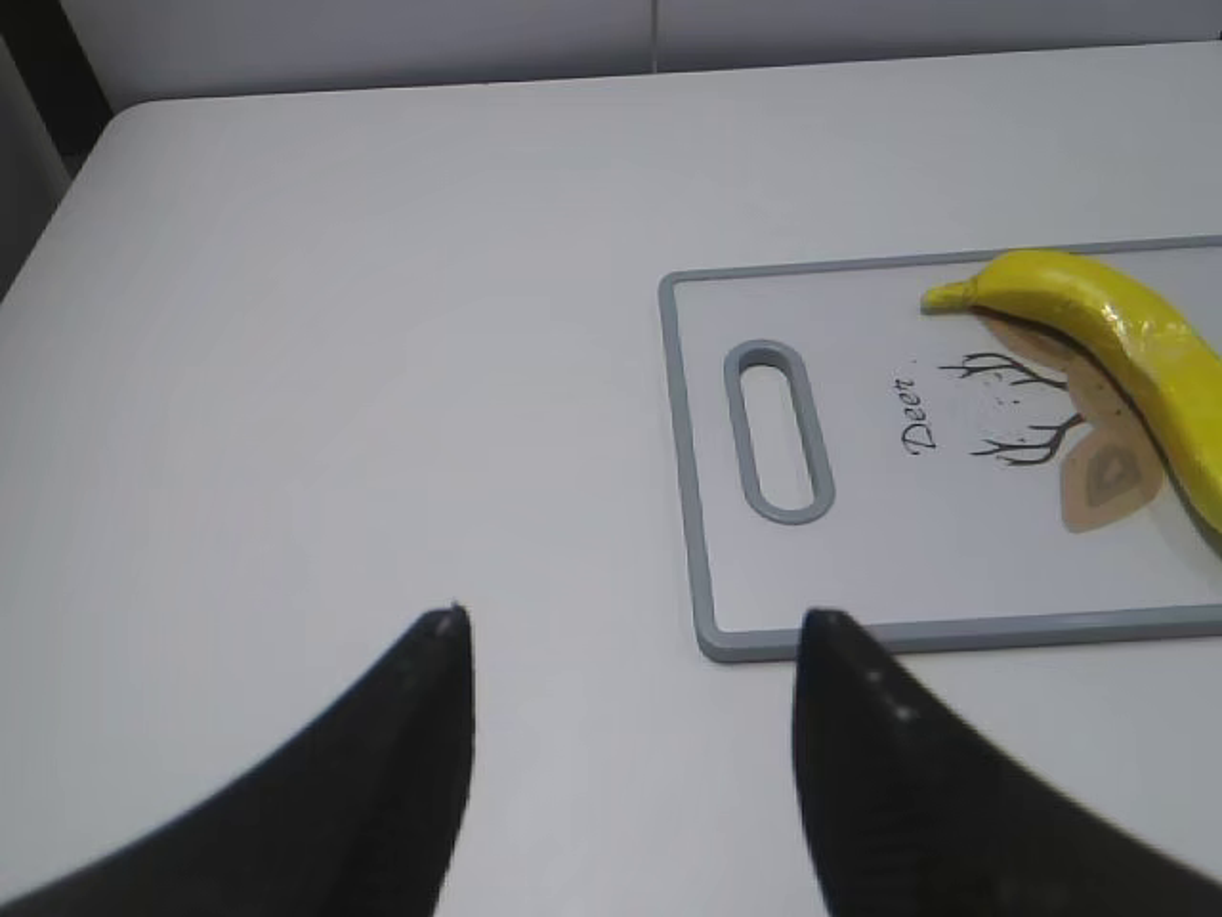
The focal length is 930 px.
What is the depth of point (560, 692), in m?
0.370
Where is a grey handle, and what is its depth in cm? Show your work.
Location: (749, 354)
Edge pixels: (735, 441), (817, 423)
Apparent size = √((817 - 735)² + (441 - 423)²) = 84 px
Actual size ≈ 4.0 cm
Distance from the camera = focal length · actual size / apparent size = 930 · 4.0 / 84 = 44.3 cm
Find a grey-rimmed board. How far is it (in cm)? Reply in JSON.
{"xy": [986, 574], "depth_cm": 38.9}
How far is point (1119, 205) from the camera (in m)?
0.537
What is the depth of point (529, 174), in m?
0.596
